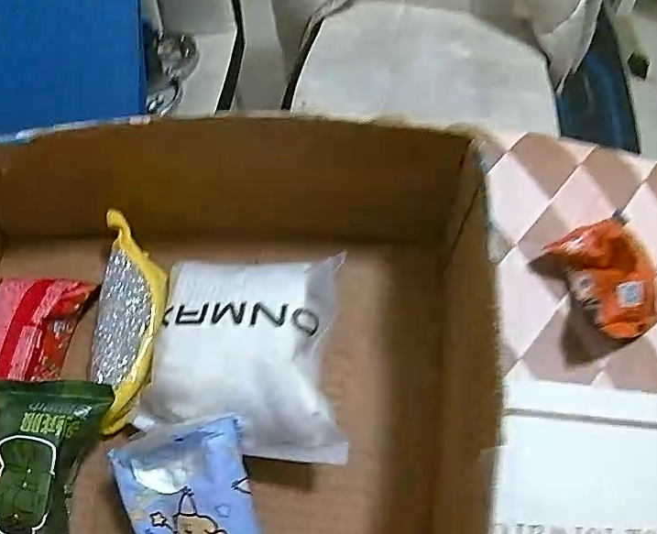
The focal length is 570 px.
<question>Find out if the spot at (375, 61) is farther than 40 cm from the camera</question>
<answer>yep</answer>
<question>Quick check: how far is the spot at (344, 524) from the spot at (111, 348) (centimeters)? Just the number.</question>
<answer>17.6</answer>
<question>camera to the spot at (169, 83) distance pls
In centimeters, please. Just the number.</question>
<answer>93.0</answer>
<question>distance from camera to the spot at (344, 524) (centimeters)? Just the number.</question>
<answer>29.8</answer>
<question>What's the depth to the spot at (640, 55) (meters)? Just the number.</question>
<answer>1.612</answer>
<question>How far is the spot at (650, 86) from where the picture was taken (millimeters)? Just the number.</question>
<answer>1593</answer>
